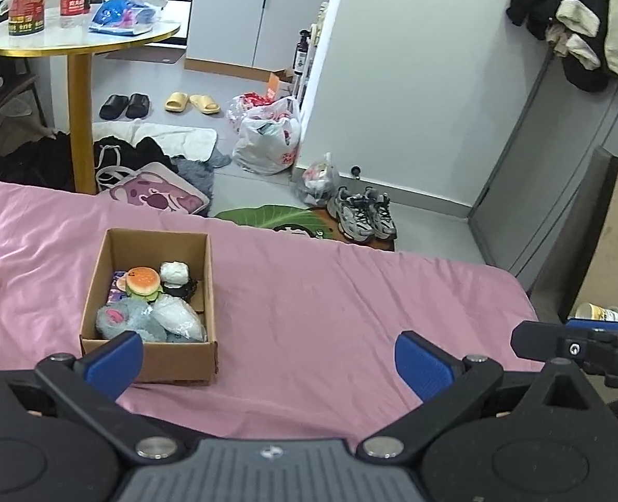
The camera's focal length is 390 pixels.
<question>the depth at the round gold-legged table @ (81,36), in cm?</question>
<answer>Approximately 62.1 centimeters.</answer>
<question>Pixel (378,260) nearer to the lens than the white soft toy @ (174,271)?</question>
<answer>no</answer>
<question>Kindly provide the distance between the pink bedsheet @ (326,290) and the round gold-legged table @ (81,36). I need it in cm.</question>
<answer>Just about 71.8 centimeters.</answer>
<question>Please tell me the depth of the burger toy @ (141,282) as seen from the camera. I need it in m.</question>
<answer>Approximately 0.451 meters.</answer>
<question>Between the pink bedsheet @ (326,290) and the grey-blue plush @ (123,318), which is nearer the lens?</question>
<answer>That's the grey-blue plush.</answer>
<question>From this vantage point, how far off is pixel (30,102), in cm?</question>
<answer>Somewhere near 117.1 centimeters.</answer>
